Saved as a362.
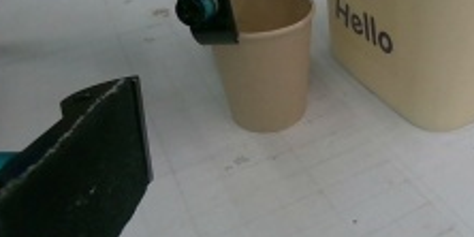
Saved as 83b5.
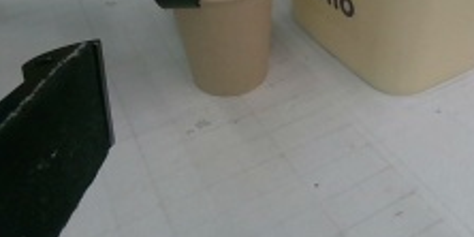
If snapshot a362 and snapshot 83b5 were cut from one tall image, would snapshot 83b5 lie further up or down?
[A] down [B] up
[A]
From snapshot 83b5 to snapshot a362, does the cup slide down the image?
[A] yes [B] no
[A]
